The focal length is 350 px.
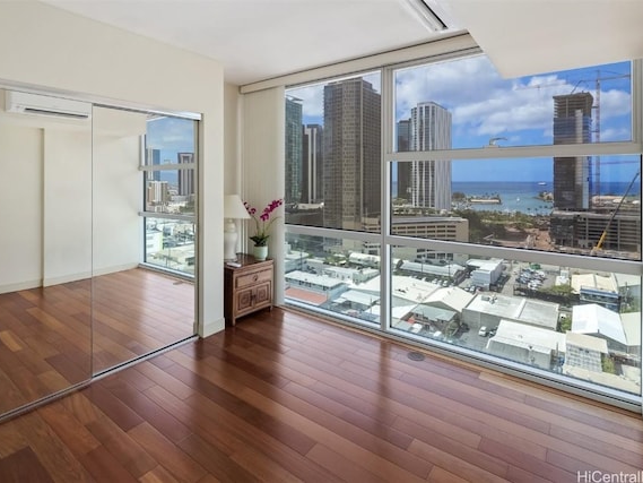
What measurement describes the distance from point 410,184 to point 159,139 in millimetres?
2384

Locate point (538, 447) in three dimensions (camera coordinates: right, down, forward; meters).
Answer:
(1.27, 1.21, 2.12)

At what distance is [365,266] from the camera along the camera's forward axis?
12.6 ft

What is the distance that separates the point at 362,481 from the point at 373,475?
0.07m

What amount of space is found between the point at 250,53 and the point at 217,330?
275 centimetres

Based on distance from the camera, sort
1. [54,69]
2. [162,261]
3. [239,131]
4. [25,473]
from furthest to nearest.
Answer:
1. [239,131]
2. [162,261]
3. [54,69]
4. [25,473]

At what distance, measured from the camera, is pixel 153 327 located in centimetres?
336

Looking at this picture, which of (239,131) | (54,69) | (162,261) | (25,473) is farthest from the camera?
(239,131)

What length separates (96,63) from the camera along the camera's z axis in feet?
8.34

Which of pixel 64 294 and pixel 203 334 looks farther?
pixel 203 334

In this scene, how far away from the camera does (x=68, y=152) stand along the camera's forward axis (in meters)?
2.70

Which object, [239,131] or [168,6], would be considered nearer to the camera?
[168,6]

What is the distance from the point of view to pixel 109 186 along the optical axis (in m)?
2.94

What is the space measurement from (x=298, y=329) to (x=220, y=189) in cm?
167

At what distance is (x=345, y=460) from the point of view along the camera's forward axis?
1.96 metres

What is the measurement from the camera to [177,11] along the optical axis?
2.48m

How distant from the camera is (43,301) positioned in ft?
9.07

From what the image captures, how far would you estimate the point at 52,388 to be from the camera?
2.47 meters

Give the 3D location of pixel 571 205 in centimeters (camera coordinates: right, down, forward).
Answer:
(188, -27, 273)

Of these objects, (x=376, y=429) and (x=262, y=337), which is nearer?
(x=376, y=429)

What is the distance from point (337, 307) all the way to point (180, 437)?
229 cm

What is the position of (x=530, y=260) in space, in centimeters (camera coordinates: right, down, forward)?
(166, 15, 287)

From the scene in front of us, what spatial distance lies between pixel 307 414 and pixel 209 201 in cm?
218
